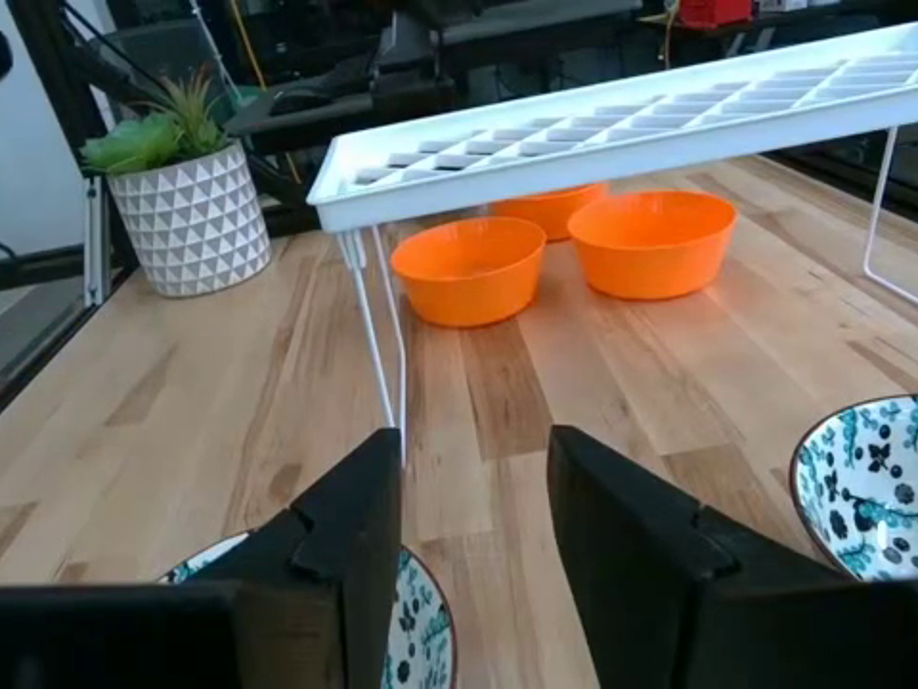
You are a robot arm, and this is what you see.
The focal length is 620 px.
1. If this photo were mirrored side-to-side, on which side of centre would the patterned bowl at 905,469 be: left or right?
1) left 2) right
1
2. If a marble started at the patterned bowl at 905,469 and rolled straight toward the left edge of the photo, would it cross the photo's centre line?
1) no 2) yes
2
